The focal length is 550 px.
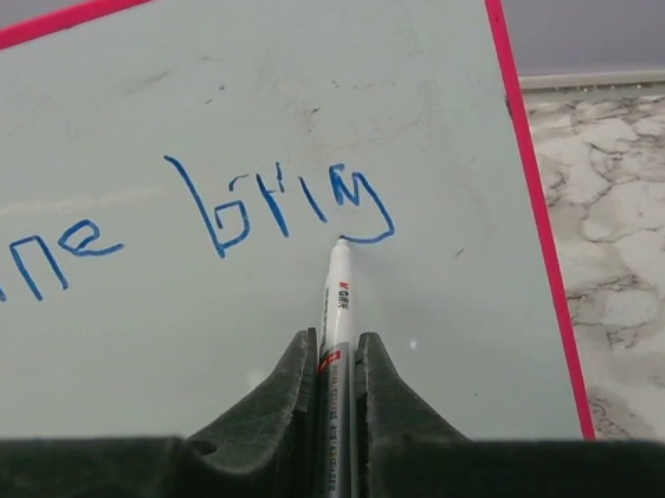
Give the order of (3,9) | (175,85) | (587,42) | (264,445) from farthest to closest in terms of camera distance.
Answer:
(3,9) > (587,42) > (175,85) > (264,445)

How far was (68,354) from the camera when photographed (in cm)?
20.9

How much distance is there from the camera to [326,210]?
19.8 centimetres

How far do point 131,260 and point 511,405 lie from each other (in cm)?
15.8

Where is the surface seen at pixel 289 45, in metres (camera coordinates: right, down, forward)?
(-0.014, -0.068, 0.185)

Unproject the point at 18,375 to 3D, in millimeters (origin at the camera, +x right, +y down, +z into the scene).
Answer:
(-119, 48, 210)

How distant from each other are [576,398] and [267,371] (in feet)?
0.420

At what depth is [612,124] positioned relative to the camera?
17.27 inches

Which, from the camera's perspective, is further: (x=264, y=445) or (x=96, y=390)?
(x=96, y=390)

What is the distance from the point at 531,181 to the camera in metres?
0.204

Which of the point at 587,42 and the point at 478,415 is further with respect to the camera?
the point at 587,42

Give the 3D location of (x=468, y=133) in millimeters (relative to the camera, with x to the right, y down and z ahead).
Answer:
(48, -41, 192)

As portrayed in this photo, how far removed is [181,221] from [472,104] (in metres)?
0.111

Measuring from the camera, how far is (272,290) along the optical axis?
0.205 m

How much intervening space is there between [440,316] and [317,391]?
4.13 inches

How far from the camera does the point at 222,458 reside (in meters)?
0.069

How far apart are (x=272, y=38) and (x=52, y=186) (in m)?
0.091

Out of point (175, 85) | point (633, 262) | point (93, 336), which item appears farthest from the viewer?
point (633, 262)

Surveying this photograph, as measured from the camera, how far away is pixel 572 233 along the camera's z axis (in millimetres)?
387

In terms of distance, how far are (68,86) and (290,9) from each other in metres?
0.077

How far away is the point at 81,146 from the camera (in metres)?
0.190

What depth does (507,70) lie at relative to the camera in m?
0.188

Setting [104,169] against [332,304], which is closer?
[332,304]
